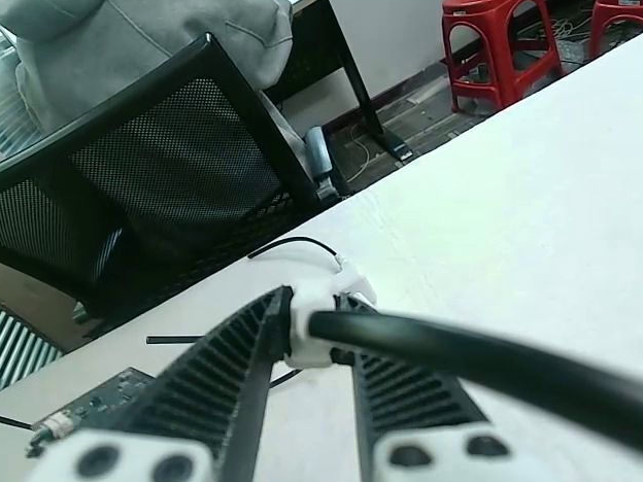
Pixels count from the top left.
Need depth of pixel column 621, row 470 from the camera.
~22.5cm
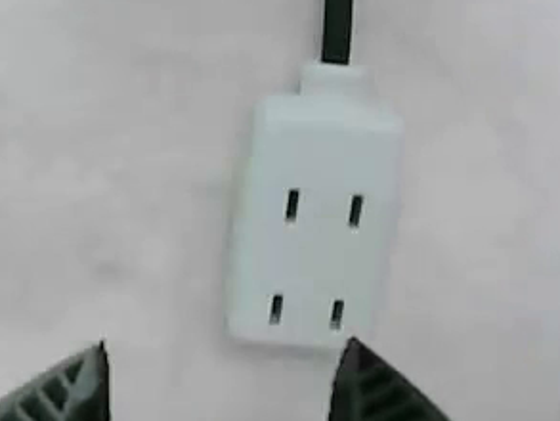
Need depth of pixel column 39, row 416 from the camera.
~10.6cm
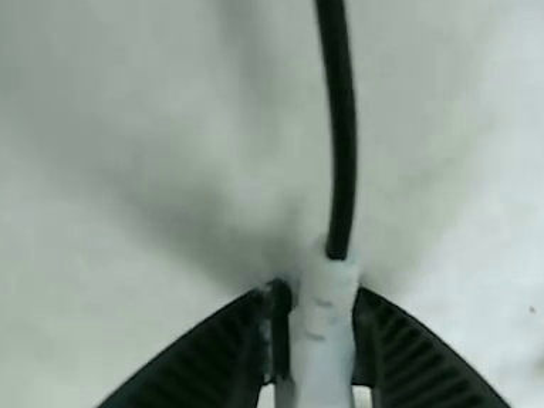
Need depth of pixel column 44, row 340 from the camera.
~13.1cm
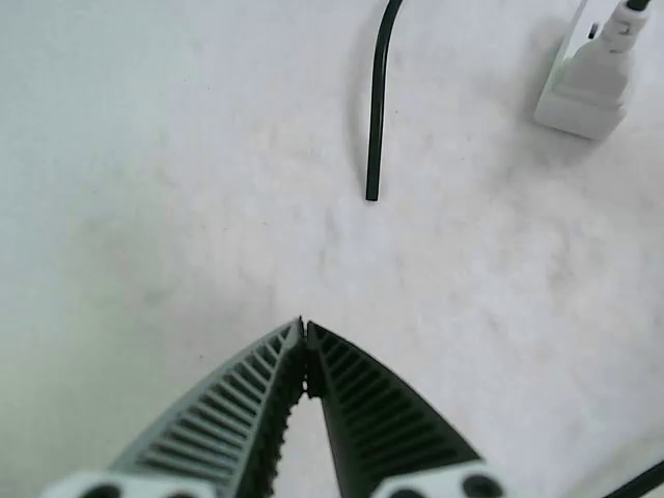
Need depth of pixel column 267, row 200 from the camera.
~20.3cm
